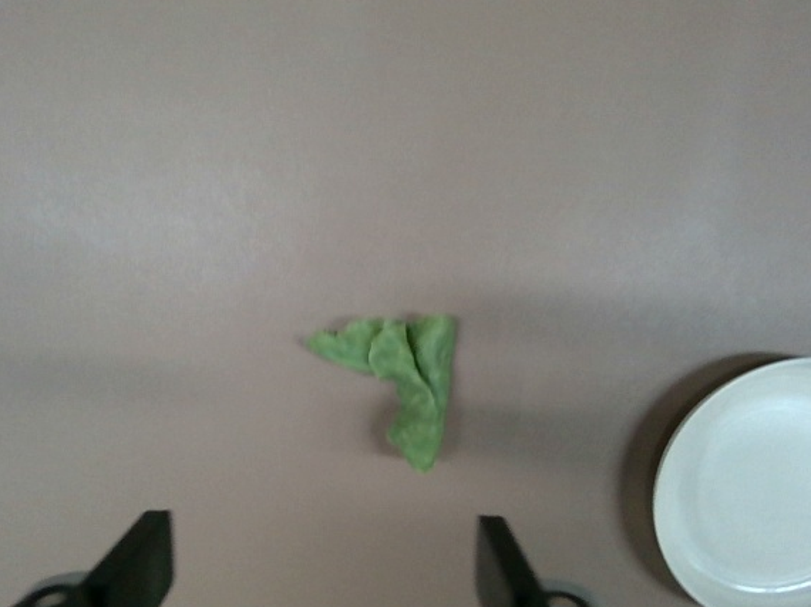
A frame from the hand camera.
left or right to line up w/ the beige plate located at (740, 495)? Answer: Easy: right.
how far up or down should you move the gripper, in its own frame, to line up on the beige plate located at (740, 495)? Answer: The up/down offset of the beige plate located at (740, 495) from the tool axis, in the gripper frame, is 3 inches down.
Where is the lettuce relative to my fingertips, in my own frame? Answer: The move is 1 inch to the right, 1 inch up and 9 inches forward.
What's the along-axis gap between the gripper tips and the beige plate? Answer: 9 inches forward.
